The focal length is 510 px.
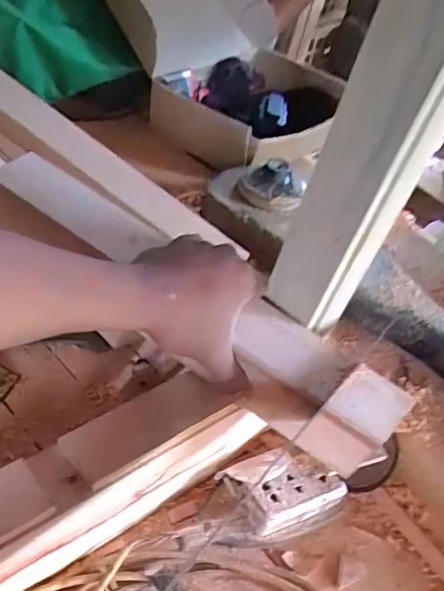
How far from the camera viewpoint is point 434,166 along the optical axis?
241.0 centimetres

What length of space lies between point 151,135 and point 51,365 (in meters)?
0.582

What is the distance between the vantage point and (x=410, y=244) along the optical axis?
36.26 inches

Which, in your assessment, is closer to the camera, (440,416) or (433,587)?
(433,587)

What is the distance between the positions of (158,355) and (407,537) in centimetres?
35.0

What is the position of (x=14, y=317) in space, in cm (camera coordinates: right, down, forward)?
(-14.2, 1.5, 34.0)

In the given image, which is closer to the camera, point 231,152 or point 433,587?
point 433,587

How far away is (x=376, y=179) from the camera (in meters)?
0.425

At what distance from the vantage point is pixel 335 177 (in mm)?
443

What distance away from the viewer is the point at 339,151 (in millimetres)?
431

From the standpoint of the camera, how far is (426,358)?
662 millimetres

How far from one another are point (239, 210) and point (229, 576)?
1.527 ft

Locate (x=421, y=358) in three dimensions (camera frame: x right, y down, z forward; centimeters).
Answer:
(22.8, 8.8, 66.5)

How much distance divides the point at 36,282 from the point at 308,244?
0.230 metres

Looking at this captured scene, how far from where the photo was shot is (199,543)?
1.586 feet

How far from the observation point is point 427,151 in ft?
1.385

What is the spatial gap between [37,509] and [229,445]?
24.2 cm

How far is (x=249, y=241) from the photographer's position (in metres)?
0.746

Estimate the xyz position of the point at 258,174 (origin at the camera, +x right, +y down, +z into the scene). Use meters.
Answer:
(0.036, -0.138, 0.772)

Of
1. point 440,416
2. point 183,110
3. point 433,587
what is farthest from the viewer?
point 183,110

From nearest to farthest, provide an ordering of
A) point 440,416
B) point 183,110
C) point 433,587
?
point 433,587, point 440,416, point 183,110

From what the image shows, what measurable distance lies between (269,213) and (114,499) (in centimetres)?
46.5
